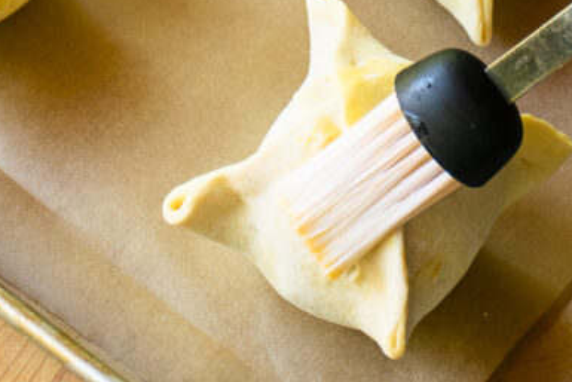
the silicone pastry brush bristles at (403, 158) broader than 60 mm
Nope.
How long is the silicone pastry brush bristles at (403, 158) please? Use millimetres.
About 67 mm.
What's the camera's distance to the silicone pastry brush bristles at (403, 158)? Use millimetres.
About 593 mm.
